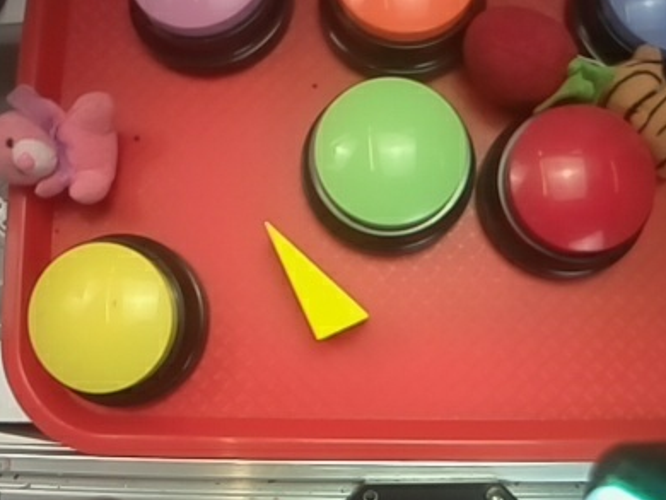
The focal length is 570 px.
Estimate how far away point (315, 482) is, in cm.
28.1
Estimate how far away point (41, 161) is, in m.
0.25
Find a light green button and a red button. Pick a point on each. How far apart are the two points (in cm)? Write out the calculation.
Light green button: at (390, 157), depth ≈ 25.7 cm
Red button: at (576, 180), depth ≈ 25.6 cm
Gap across the image ≈ 8.6 cm
Depth gap = 25.7 − 25.6 = 0.1 cm
Total distance = √(gap across the image² + depth gap²) = √(8.6² + 0.1²) = 8.6 cm
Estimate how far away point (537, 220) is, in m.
0.26
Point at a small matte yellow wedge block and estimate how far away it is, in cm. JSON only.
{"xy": [315, 284], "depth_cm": 26.1}
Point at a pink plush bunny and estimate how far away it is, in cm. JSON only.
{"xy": [38, 145], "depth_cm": 24.9}
